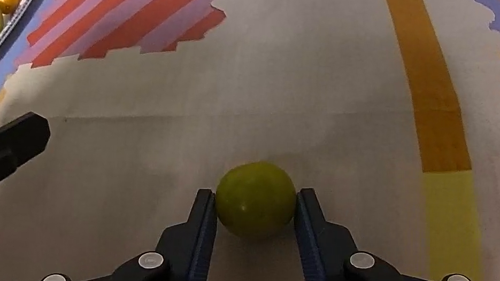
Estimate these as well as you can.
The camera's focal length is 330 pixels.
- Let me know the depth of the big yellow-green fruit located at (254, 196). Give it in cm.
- 10.7 centimeters
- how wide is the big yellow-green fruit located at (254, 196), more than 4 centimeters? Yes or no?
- no
